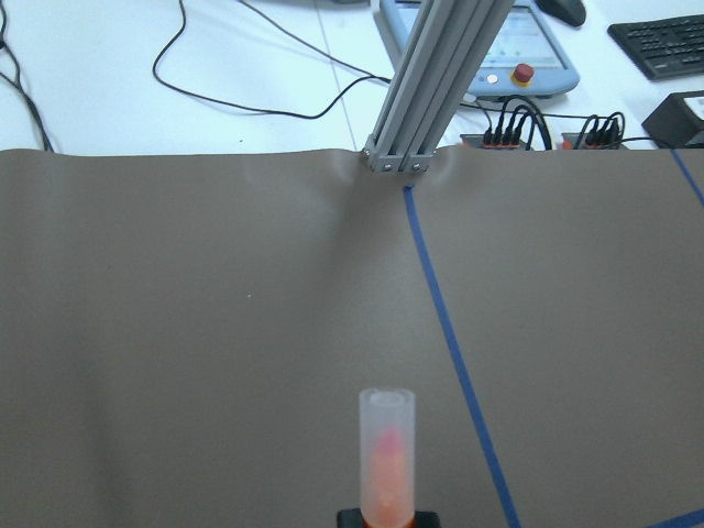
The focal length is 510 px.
Q1. How far back is pixel x=627, y=309 relative to pixel x=422, y=416, as seen by the camera (m)?
A1. 0.107 meters

Q2. Calculate the distance from pixel x=422, y=416 to pixel x=417, y=300. I need it in m.
A2. 0.105 meters

Q3. Does pixel x=55, y=358 fall at a range of less than 0.7 meters from the camera? Yes or no?
A3. yes

Q4. How far is it from pixel x=651, y=363 over to pixel x=493, y=411 (m)?
A4. 0.185 meters

